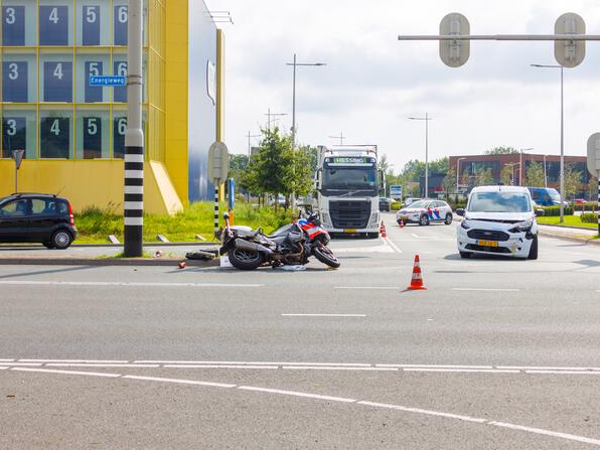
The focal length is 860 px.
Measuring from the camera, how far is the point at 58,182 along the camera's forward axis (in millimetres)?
36061

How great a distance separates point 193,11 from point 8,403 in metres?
42.3

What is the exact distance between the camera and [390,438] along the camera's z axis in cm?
526

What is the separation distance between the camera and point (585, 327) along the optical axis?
9802 mm

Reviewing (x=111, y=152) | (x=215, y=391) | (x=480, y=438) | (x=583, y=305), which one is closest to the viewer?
(x=480, y=438)

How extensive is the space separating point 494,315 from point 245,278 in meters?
6.08

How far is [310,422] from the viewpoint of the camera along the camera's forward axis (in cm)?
564

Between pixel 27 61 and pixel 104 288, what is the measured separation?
25.8 meters

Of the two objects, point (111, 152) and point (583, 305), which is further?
point (111, 152)

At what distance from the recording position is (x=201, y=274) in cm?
1651

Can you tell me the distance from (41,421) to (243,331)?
3853 millimetres

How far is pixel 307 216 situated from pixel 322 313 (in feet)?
25.2

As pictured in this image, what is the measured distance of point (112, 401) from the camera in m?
6.25

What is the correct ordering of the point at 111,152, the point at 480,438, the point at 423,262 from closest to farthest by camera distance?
1. the point at 480,438
2. the point at 423,262
3. the point at 111,152

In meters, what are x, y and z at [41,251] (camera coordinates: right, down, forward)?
(-7.26, 0.74, 24.33)

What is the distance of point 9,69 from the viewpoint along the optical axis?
36762 mm

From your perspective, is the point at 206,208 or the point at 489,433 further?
the point at 206,208

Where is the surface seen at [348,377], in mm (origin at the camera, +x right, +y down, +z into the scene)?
(399, 1244, 7039)

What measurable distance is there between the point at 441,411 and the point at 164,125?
124 ft

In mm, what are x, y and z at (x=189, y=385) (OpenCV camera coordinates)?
(-863, 1254, 6757)

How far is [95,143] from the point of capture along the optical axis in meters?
36.5

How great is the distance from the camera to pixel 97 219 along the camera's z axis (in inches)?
1306

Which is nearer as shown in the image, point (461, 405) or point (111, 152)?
point (461, 405)
